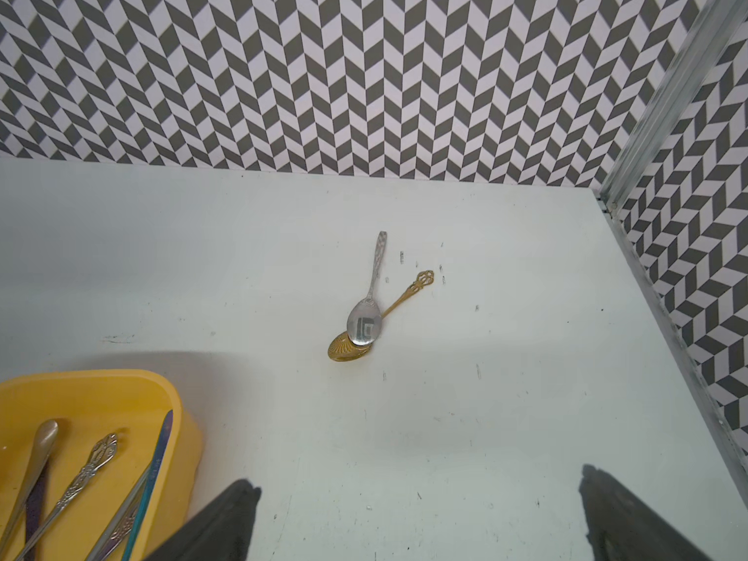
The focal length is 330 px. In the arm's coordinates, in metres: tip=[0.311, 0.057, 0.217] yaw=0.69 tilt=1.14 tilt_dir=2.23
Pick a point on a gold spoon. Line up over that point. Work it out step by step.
Gold spoon: pixel (343, 348)
Spot straight below the gripper: (384, 547)
Gap right in the image ≈ -0.046 m
Gap up in the image ≈ 0.156 m
Image right, in the arm's axes = (cos(yaw), sin(yaw)) = (cos(0.69), sin(0.69)) = (0.771, 0.637)
Image up, in the arm's axes = (-sin(yaw), cos(yaw)) = (-0.637, 0.771)
Move = gap right · image right + gap up · image up = -0.046 · (0.771, 0.637) + 0.156 · (-0.637, 0.771) = (-0.135, 0.091) m
New position = tip + move = (0.311, 0.057) + (-0.135, 0.091) = (0.176, 0.148) m
Distance to move = √((-0.135)² + 0.091²) = 0.163 m
Lined up before moving (within 0.02 m)? 0.163 ≥ 0.02, so no
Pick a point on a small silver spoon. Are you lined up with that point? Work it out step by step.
Small silver spoon: pixel (366, 316)
Spot straight below the gripper: (384, 547)
Gap right in the image ≈ -0.026 m
Gap up in the image ≈ 0.198 m
Image right, in the arm's axes = (cos(yaw), sin(yaw)) = (cos(0.69), sin(0.69)) = (0.771, 0.637)
Image up, in the arm's axes = (-sin(yaw), cos(yaw)) = (-0.637, 0.771)
Move = gap right · image right + gap up · image up = -0.026 · (0.771, 0.637) + 0.198 · (-0.637, 0.771) = (-0.146, 0.136) m
New position = tip + move = (0.311, 0.057) + (-0.146, 0.136) = (0.165, 0.193) m
Distance to move = √((-0.146)² + 0.136²) = 0.200 m
Lined up (within 0.02 m)? 0.200 ≥ 0.02, so no
